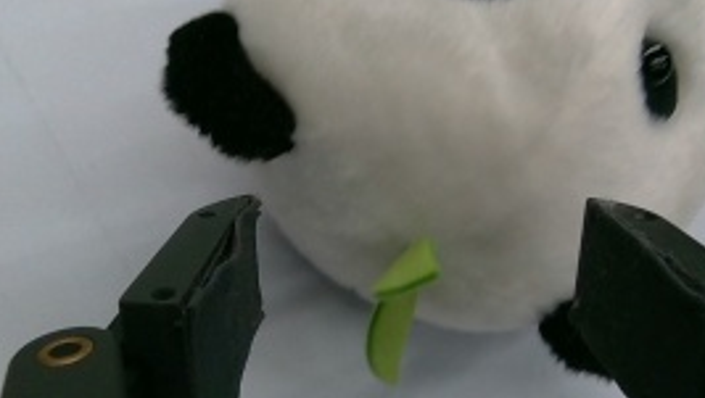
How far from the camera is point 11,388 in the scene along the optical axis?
0.06 meters

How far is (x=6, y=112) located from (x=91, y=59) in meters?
0.04

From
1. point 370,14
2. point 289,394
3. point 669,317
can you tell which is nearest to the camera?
point 669,317

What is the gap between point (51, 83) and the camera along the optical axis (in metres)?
0.20

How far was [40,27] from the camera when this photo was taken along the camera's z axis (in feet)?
0.70

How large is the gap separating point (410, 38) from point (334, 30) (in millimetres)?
17

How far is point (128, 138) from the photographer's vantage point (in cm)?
19.3

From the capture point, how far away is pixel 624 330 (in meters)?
0.08

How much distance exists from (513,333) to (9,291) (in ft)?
0.49

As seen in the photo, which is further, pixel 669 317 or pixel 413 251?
pixel 413 251

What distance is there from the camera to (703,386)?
0.07 m

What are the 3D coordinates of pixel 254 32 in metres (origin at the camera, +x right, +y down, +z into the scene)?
(-0.021, -0.036, 0.127)

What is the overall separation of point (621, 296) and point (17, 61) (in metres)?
0.20

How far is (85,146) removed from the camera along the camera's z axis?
7.37 inches

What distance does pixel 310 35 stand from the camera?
0.12 m

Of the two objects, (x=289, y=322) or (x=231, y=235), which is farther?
(x=289, y=322)

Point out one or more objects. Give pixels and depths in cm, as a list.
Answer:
- small green tag [400, 299]: 13.4 cm
- panda [497, 90]: 12.5 cm

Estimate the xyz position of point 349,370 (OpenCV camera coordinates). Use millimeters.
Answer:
(-1, 50, 165)
